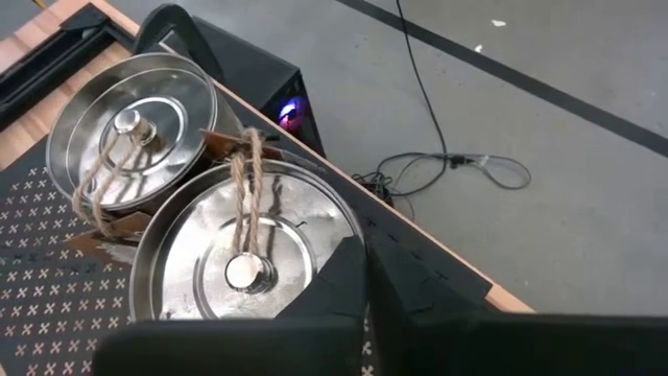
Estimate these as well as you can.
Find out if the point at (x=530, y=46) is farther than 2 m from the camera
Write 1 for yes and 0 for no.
0

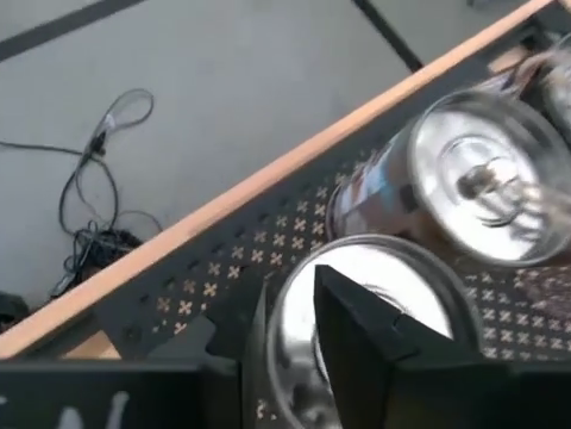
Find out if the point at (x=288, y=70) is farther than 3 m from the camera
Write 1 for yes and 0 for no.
0

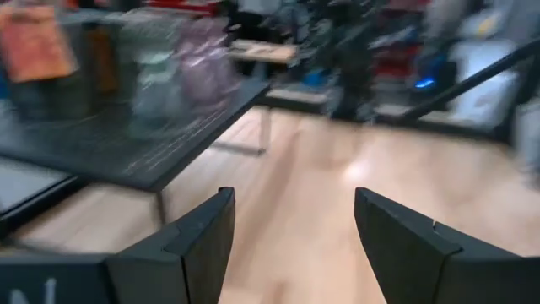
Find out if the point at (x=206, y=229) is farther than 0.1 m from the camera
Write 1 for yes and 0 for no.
0

